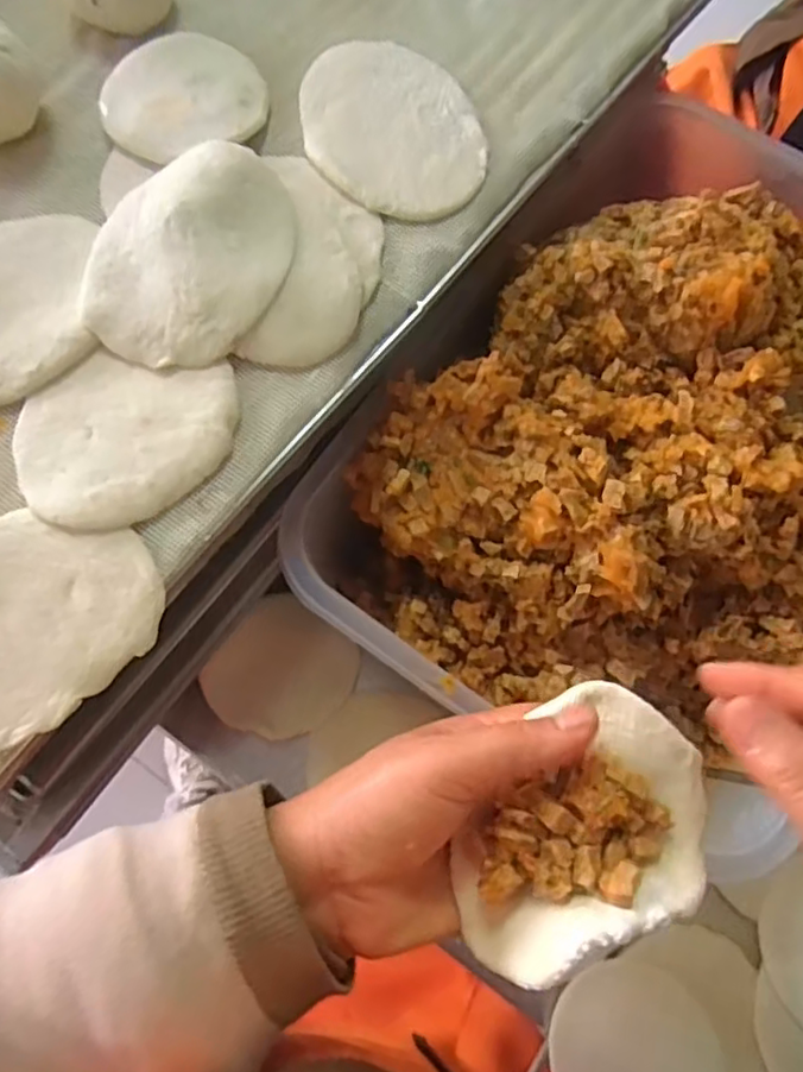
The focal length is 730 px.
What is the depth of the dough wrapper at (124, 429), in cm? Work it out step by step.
Opposite edges: (11, 442), (233, 442)
Physical size ≈ 9.6 cm
Size in the image = 233 − 11 = 222 px
Depth = focal length × physical size / size in the image = 730 × 9.6 / 222 = 31.6 cm
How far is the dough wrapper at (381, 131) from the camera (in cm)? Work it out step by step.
Opposite edges: (301, 133), (485, 133)
Physical size ≈ 9.6 cm
Size in the image = 485 − 301 = 184 px
Depth = focal length × physical size / size in the image = 730 × 9.6 / 184 = 38.1 cm
